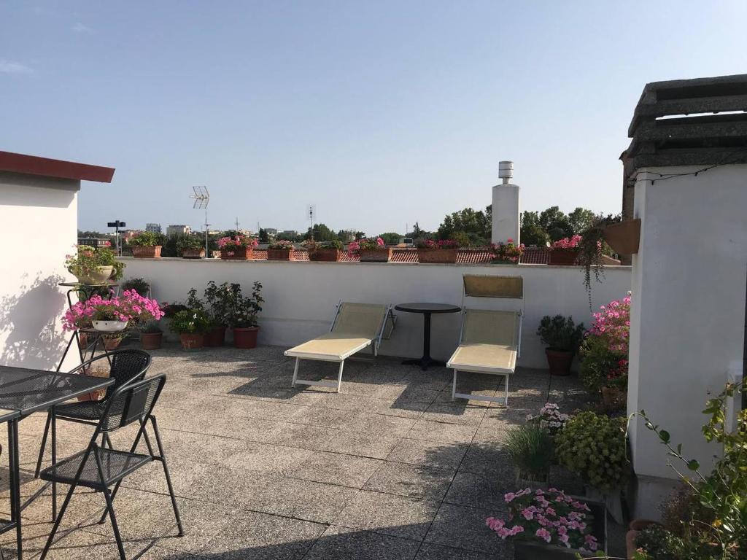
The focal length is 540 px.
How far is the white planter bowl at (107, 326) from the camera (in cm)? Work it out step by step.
Endpoints: (92, 325), (127, 325)
Real size: about 35.4 cm
Size in pixels = 127 - 92 = 35 px
Depth = focal length * real size / size in pixels = 540 * 35.4 / 35 = 546.2 cm
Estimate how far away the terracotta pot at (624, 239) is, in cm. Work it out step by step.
Endpoints: (624, 220), (624, 256)
Real size: about 21.3 cm
Size in pixels = 256 - 220 = 36 px
Depth = focal length * real size / size in pixels = 540 * 21.3 / 36 = 319.5 cm
